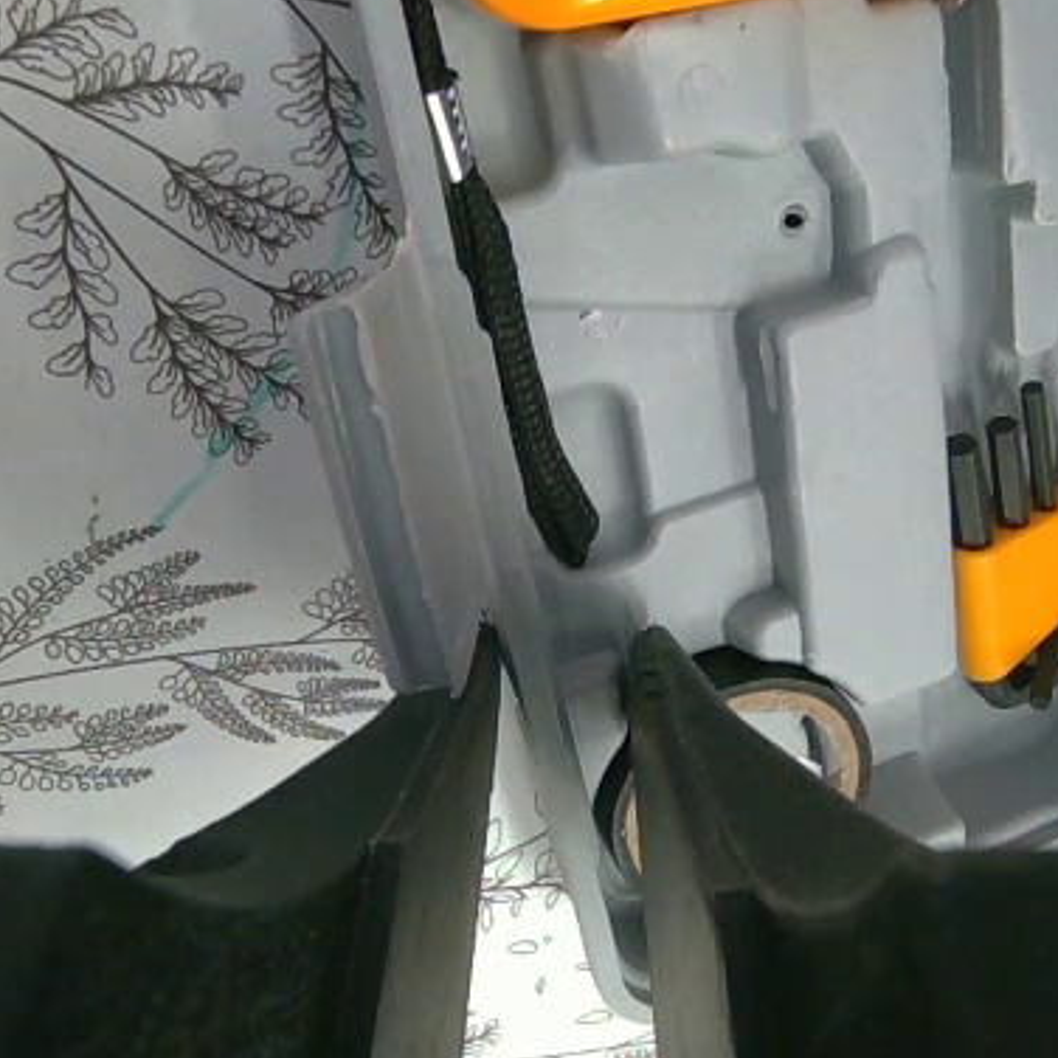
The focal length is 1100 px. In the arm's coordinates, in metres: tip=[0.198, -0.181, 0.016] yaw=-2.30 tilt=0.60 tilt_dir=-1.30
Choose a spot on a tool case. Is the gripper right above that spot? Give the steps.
Tool case: pixel (839, 212)
Where the gripper would land: (558, 646)
Gap right in the picture: about 0.033 m
Gap up in the picture: about 0.058 m
Picture right, in the arm's axes = (cos(yaw), sin(yaw)) = (cos(-2.30), sin(-2.30)) = (-0.666, -0.746)
Picture up, in the arm's axes = (-sin(yaw), cos(yaw)) = (0.746, -0.666)
Move = gap right * picture right + gap up * picture up = 0.033 * (-0.666, -0.746) + 0.058 * (0.746, -0.666) = (0.021, -0.063) m
New position = tip + move = (0.198, -0.181) + (0.021, -0.063) = (0.219, -0.244) m
Length of the move = sqrt(0.021^2 + (-0.063)^2) = 0.066 m
Lined up (within 0.02 m)? 0.066 >= 0.02, so no
